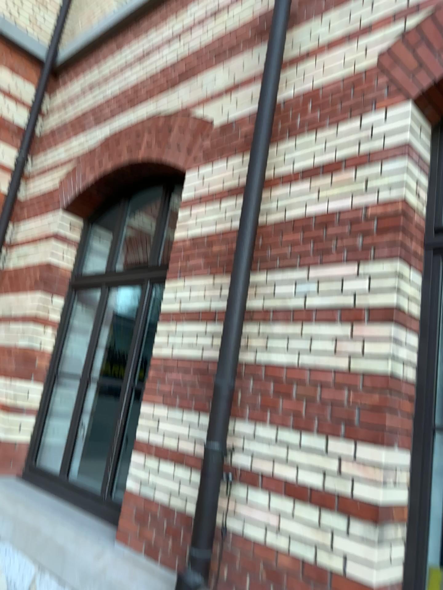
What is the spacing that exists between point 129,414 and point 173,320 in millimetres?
826

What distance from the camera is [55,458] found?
14.1 feet

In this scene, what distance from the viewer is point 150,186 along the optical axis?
406 cm

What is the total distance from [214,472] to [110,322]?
2.14 metres

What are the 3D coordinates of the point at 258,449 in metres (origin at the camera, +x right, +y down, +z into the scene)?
(0.18, 0.76, 2.30)

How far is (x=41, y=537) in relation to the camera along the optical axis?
126 inches

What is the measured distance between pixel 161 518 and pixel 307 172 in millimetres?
2003

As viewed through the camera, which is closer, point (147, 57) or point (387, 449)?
point (387, 449)

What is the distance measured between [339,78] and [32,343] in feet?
11.1

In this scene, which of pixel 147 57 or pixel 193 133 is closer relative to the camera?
pixel 193 133

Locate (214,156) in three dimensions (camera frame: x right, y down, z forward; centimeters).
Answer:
(-4, -88, 326)

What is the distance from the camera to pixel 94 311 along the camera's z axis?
14.2ft

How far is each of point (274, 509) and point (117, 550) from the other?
125 cm

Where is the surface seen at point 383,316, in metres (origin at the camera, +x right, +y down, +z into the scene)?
(0.70, 0.12, 2.12)

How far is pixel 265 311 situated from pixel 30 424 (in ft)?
9.02

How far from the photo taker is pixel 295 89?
287 centimetres

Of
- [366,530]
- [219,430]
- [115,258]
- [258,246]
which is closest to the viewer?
[366,530]

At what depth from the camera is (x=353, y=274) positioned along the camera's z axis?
2.25 m

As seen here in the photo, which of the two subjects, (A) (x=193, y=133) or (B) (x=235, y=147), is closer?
(B) (x=235, y=147)

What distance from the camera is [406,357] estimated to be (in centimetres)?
205

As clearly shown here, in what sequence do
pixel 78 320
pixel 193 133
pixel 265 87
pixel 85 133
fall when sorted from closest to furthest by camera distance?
pixel 265 87
pixel 193 133
pixel 78 320
pixel 85 133

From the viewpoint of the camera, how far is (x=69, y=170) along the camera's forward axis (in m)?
4.80

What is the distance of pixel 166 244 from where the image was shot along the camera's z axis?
12.4 feet
